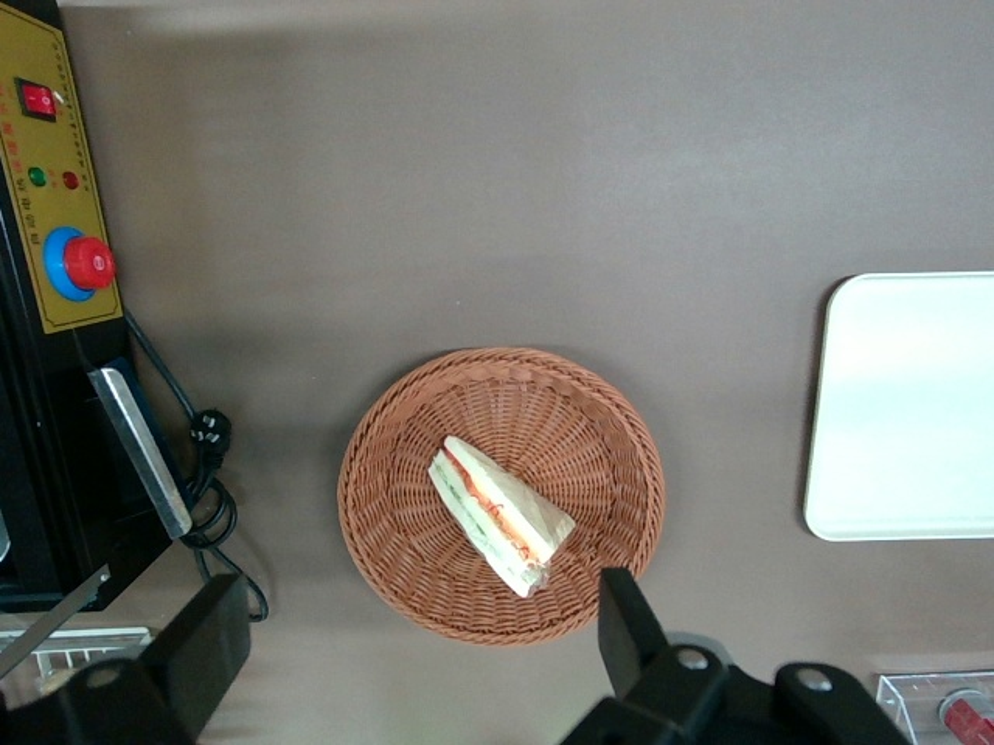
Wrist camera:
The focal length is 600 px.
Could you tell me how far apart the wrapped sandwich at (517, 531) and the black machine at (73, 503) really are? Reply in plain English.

Somewhere around 34.6 cm.

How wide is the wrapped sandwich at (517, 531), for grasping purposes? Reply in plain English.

About 6.6 cm, judging by the image.

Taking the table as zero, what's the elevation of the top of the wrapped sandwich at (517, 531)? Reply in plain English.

It reaches 12.6 cm.

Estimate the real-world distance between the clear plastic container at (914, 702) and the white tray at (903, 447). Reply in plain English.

Approximately 30.0 cm.

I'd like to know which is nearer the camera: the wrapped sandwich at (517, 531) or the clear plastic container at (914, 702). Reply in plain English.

The wrapped sandwich is in front.

